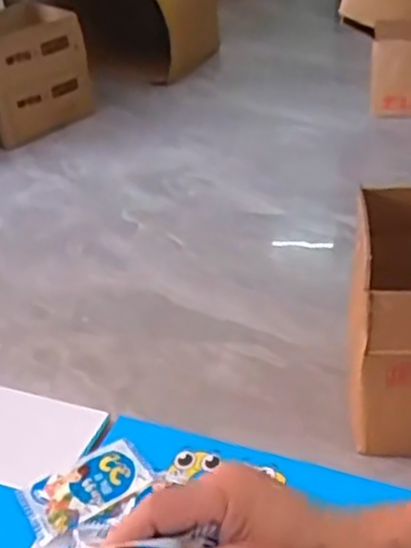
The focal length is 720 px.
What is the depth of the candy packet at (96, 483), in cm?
58.2
